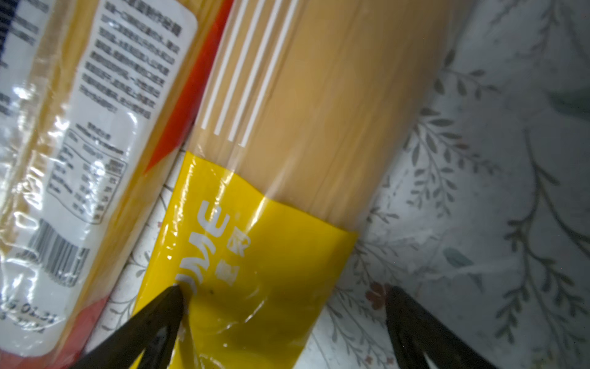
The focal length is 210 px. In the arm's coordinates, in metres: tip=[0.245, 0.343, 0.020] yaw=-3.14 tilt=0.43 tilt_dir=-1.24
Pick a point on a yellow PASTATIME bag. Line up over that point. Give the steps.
Yellow PASTATIME bag: pixel (253, 258)
Spot straight below the gripper: (282, 298)
Offset right in the image ≈ -0.009 m
Offset up in the image ≈ 0.022 m
Image right, in the arm's axes = (cos(yaw), sin(yaw)) = (cos(-3.14), sin(-3.14)) = (-1.000, -0.002)
Image up, in the arm's axes = (-sin(yaw), cos(yaw)) = (0.002, -1.000)
Move = offset right × image right + offset up × image up = -0.009 × (-1.000, -0.002) + 0.022 × (0.002, -1.000) = (0.009, -0.022) m
Target = tip + move = (0.245, 0.343) + (0.009, -0.022) = (0.254, 0.321) m
Length of the move = √(0.009² + (-0.022)²) = 0.024 m
Lined up already (within 0.02 m)? 0.024 ≥ 0.02, so no
